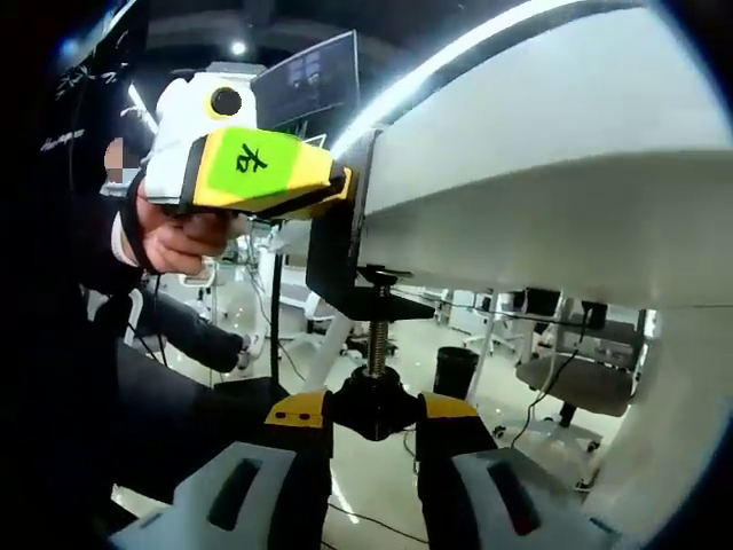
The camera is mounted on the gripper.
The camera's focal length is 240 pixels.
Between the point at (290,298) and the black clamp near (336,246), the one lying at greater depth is the point at (290,298).
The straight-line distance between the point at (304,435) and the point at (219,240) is 11.3 cm.
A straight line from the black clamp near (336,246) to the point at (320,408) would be 6.1 cm long.
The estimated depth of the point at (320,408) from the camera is 8.1 cm.
